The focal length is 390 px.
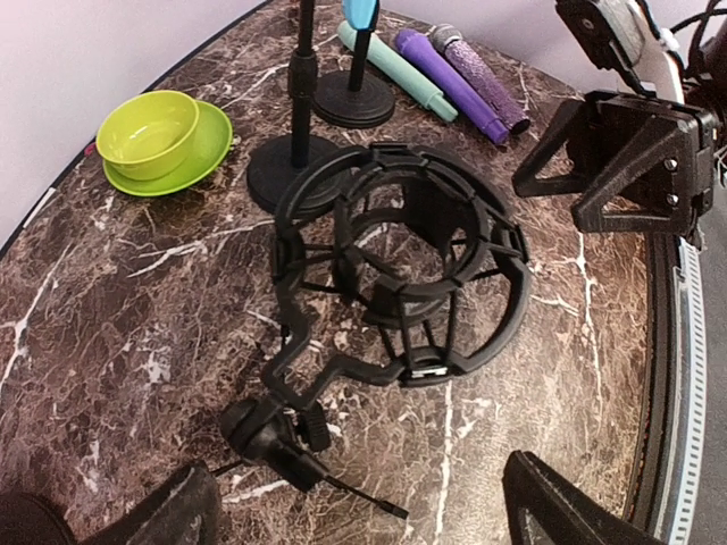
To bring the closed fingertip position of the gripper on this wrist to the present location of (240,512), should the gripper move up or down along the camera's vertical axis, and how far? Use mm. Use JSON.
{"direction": "down", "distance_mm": 126}

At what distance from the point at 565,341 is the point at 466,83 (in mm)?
354

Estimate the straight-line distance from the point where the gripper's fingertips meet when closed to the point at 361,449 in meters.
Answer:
0.210

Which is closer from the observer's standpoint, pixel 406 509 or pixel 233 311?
pixel 406 509

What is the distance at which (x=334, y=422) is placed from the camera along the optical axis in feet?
0.957

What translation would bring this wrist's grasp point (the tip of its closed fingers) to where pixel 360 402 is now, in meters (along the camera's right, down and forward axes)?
(0.003, 0.049, 0.209)

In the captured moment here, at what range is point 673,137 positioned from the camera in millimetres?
139

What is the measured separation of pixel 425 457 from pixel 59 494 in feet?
1.022

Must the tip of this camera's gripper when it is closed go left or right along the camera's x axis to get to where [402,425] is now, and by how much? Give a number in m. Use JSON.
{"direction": "right", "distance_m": 0.037}

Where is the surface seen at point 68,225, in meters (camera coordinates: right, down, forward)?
(-0.304, -0.052, 0.337)

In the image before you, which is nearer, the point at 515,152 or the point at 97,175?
the point at 97,175

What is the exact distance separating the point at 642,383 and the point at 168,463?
1.544ft

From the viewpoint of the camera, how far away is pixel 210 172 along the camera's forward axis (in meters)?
0.388

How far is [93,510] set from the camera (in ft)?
0.738

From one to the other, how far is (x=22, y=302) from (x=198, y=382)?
214 millimetres

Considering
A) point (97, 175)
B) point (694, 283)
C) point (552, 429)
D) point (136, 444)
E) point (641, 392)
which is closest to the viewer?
point (136, 444)

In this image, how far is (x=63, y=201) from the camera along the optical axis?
13.70 inches

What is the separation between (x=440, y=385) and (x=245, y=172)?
0.286 metres

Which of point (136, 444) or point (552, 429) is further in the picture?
point (552, 429)

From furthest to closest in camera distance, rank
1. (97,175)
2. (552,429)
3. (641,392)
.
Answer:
(97,175) → (641,392) → (552,429)

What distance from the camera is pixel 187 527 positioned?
6.9 centimetres

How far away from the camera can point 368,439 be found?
0.947ft

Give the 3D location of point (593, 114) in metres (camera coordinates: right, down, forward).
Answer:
(0.160, -0.107, 0.213)

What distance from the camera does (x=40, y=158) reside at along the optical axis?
34.3 cm

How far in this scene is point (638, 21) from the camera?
0.460ft

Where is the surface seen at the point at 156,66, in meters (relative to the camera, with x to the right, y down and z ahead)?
(-0.287, -0.301, 0.461)

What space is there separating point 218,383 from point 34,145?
351mm
